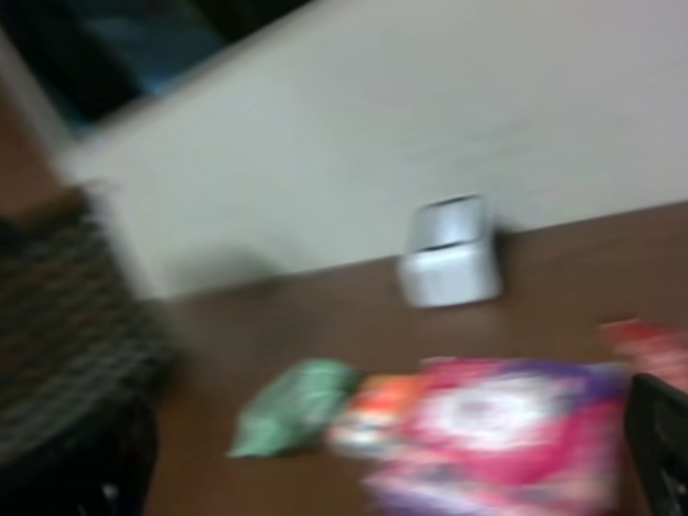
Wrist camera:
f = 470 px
Camera-to-point x=207, y=274 range? -> about 949 millimeters
Which has the larger distance to the camera, point x=390, y=442 or point x=134, y=162? -> point x=134, y=162
Give me the range from the camera to point x=629, y=304. -> about 389 millimeters
What's the camera depth reading for point x=654, y=261? -> about 426 millimeters
Distance of point x=387, y=261 from the lens? -> about 709 millimeters
Compute the depth of point x=313, y=245 in camera coordinates. -> about 782 millimeters
